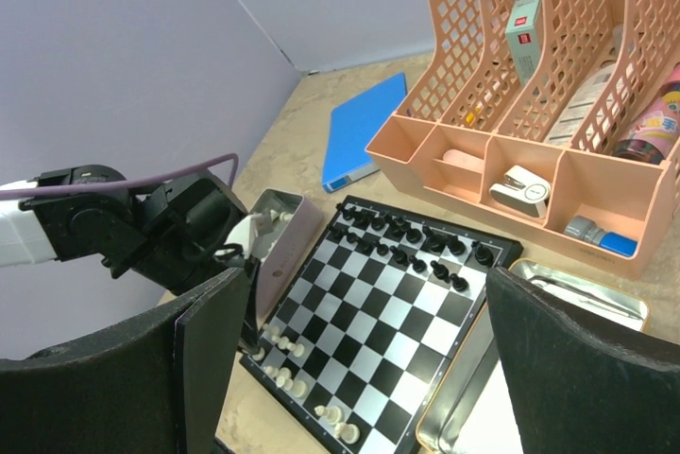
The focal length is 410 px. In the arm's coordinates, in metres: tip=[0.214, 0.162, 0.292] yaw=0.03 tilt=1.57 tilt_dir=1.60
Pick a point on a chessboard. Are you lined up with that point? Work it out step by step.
Chessboard: at (364, 331)
Spot straight below the gripper: (548, 433)
Error right in the image ≈ -0.169 m
Error up in the image ≈ 0.126 m
Image right, in the arm's axes = (cos(yaw), sin(yaw)) = (cos(0.03), sin(0.03)) = (1.000, 0.030)
Image up, in the arm's axes = (-sin(yaw), cos(yaw)) = (-0.030, 1.000)
Move = error right × image right + error up × image up = -0.169 × (1.000, 0.030) + 0.126 × (-0.030, 1.000) = (-0.173, 0.121) m
New position = tip + move = (0.214, 0.162) + (-0.173, 0.121) = (0.041, 0.283) m
Length of the move = √((-0.173)² + 0.121²) = 0.211 m
Lined up (within 0.02 m)? 0.211 ≥ 0.02, so no
